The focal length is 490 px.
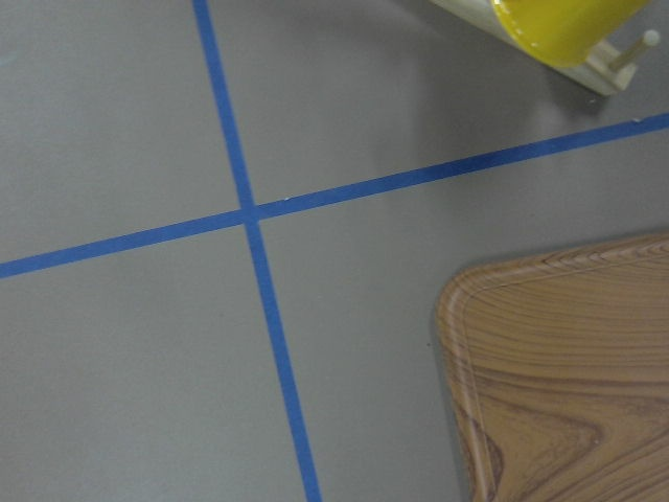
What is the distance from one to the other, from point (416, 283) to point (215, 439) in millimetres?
168

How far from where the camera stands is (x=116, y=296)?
12.76 inches

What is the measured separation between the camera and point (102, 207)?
32.6 cm

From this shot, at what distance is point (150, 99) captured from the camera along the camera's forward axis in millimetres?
326

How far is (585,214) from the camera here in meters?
0.318

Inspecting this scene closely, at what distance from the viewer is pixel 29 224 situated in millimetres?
327

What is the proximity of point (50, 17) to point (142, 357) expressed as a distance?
0.785 ft

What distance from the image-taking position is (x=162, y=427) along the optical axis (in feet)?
1.056

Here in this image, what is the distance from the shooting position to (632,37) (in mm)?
319

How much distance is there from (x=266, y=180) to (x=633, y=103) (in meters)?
0.248

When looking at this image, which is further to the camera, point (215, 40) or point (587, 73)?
point (215, 40)

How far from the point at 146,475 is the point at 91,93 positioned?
25.8 cm

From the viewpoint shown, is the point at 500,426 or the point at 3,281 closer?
the point at 500,426

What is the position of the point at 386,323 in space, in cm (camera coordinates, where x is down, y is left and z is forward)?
(4.7, -3.4, 31.9)

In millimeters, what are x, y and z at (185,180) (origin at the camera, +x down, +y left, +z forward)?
(-49, 100, 325)

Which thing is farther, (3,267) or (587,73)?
(3,267)

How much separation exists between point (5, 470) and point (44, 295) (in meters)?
0.120

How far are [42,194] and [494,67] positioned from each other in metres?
0.314

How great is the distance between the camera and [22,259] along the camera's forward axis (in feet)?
1.071

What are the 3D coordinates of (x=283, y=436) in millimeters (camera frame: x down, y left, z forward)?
(121, 33, 320)

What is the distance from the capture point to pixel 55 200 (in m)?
0.326
